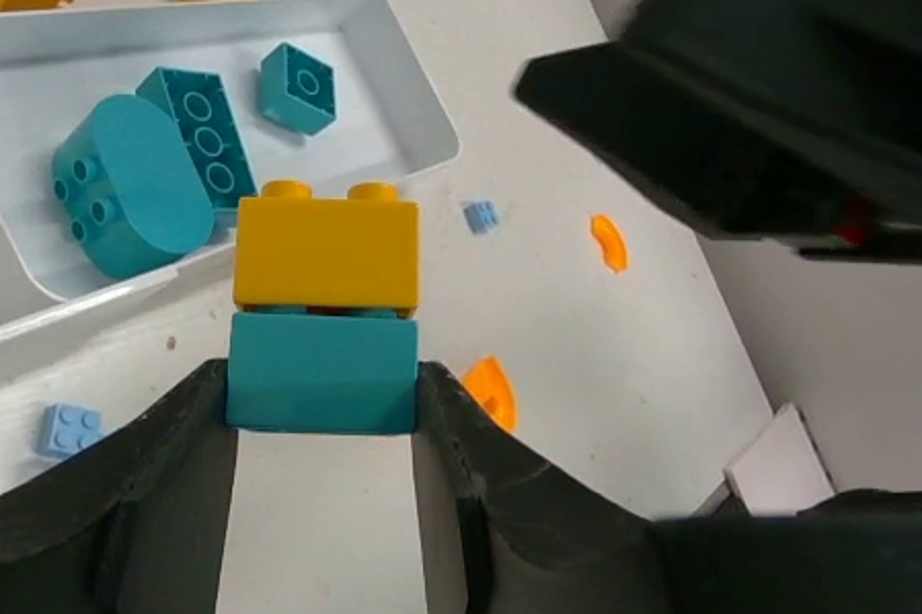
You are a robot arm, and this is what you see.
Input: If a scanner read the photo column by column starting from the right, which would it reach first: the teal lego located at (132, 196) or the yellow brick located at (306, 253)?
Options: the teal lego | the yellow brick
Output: the yellow brick
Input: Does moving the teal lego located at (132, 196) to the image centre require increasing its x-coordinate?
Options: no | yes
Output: yes
